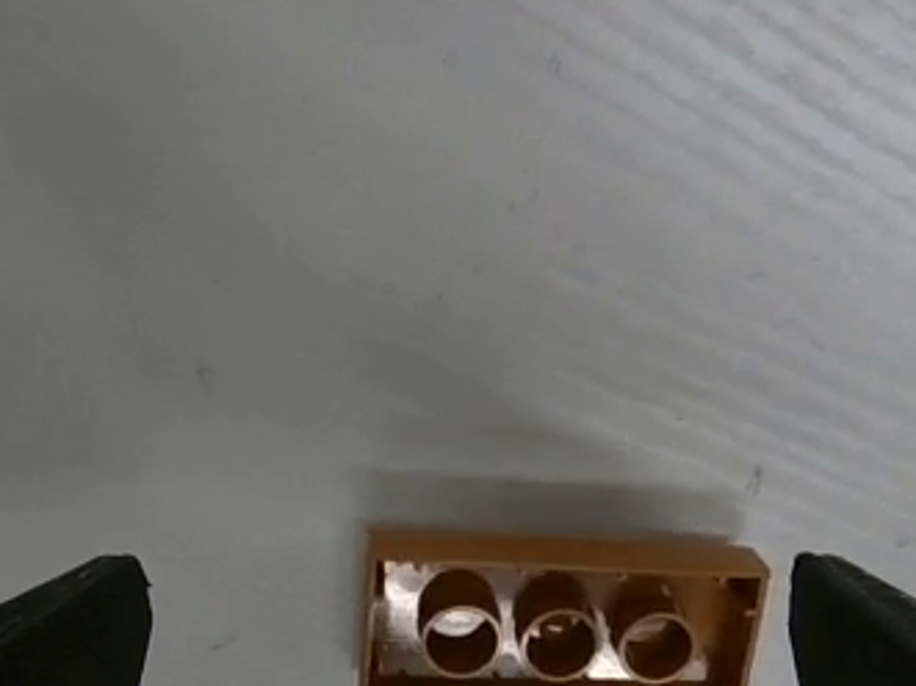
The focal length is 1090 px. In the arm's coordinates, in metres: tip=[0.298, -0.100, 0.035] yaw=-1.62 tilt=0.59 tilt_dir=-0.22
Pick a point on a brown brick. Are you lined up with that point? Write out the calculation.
Brown brick: pixel (563, 634)
Spot straight below the gripper: (447, 509)
Offset right in the image ≈ 0.018 m
Offset up in the image ≈ -0.022 m
Image right, in the arm's axes = (cos(yaw), sin(yaw)) = (cos(-1.62), sin(-1.62)) = (-0.049, -0.999)
Image up, in the arm's axes = (-sin(yaw), cos(yaw)) = (0.999, -0.049)
Move = offset right × image right + offset up × image up = 0.018 × (-0.049, -0.999) + (-0.022) × (0.999, -0.049) = (-0.023, -0.017) m
Target = tip + move = (0.298, -0.100) + (-0.023, -0.017) = (0.275, -0.117) m
Distance to move = √((-0.023)² + (-0.017)²) = 0.029 m
Lined up (within 0.02 m)? 0.029 ≥ 0.02, so no
